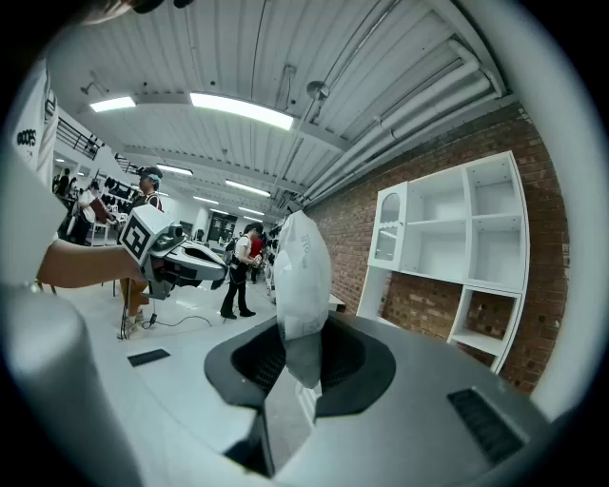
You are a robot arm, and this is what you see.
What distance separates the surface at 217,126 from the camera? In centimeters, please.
About 178.3 centimeters.
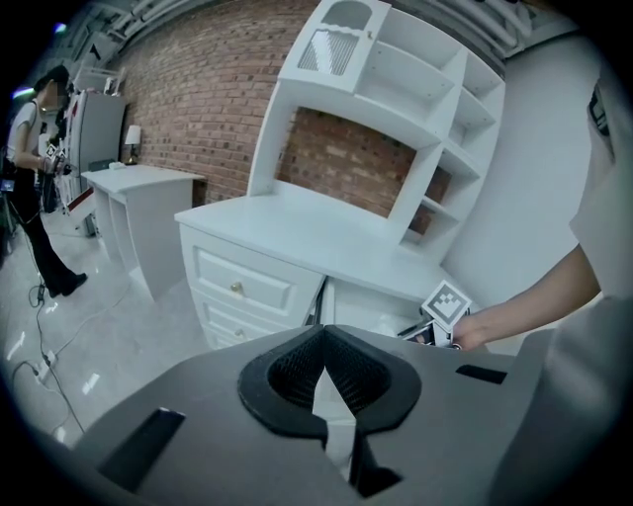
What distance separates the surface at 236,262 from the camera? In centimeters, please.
About 32.8 centimeters.
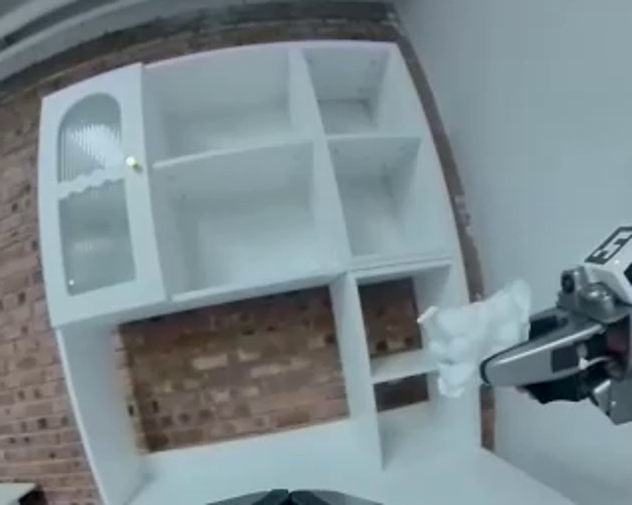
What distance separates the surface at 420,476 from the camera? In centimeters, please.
About 51.5 centimeters.
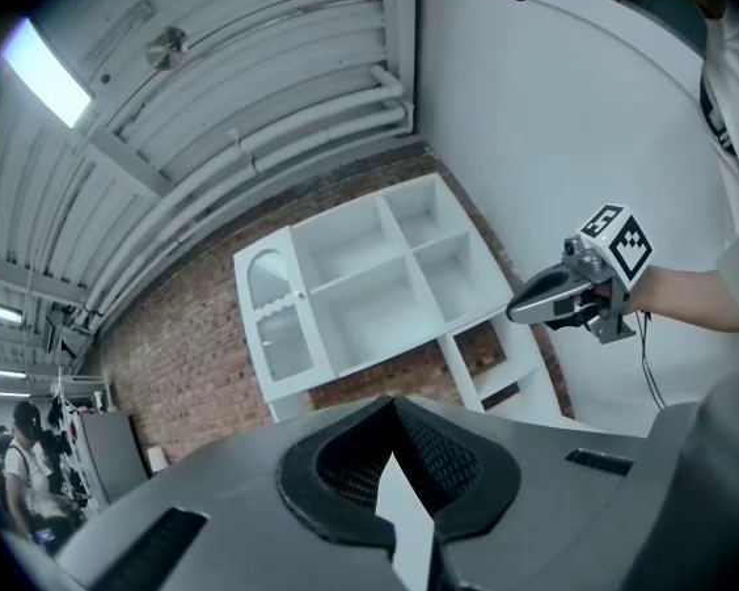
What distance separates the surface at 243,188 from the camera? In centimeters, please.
About 115.1 centimeters.
